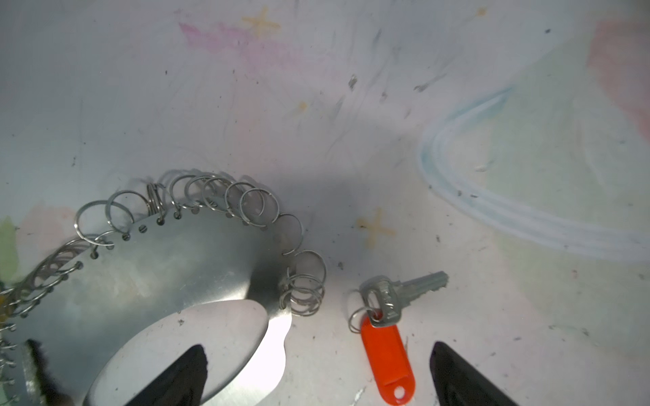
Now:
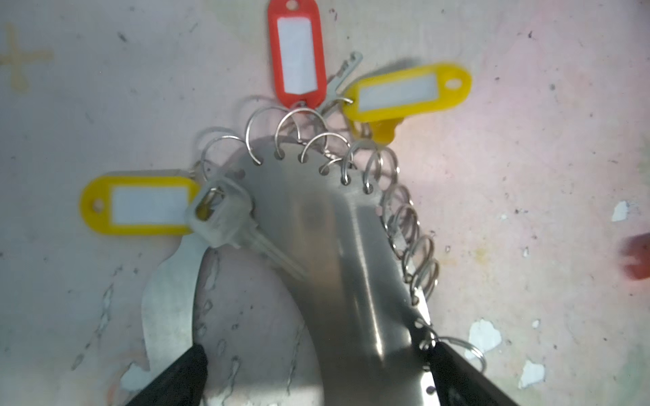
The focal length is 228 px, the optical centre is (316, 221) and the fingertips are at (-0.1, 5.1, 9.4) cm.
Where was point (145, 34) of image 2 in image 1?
[451, 241]
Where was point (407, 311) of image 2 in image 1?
out of view
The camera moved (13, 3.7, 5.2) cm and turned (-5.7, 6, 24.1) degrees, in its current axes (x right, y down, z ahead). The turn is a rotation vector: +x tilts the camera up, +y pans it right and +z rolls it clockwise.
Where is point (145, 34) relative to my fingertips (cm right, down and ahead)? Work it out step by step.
Same point in image 1: (451, 241)
Lens distortion: small
Corrected for the turn = (451, 241) rotated by (5.7, -6, -24.1) degrees = (414, 169)
Shift in x = 414 - 145 = 269 px
Pixels from centre = 414 - 316 = 98 px
Depth = (focal length · move right - pixels from centre · move ahead) / shift = (228 · 13 - 98 · 5.2) / 269 = (2964 - 509.6) / 269 = 2454.4 / 269 = 9.1 cm
Right of the camera ≈ -6.8 cm
Down from the camera ≈ -7.0 cm
Offset = (right, down, depth) - fingertips = (-6.8, -7.0, 9.1) - (-0.1, 5.1, 9.4) = (-6.7, -12.1, -0.3) cm
If I closed now, would that point be between the fingertips? no
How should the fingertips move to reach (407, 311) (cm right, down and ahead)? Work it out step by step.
Same point in image 1: out of view, so can't triangulate
Depth ≈ 10.2 cm
Right of the camera ≈ 4.1 cm
Down from the camera ≈ 3.7 cm
Offset = (right, down, depth) - fingertips = (4.1, 3.7, 10.2) - (-0.1, 5.1, 9.4) = (4.2, -1.4, 0.8) cm
If I closed now, would that point be between the fingertips? maybe
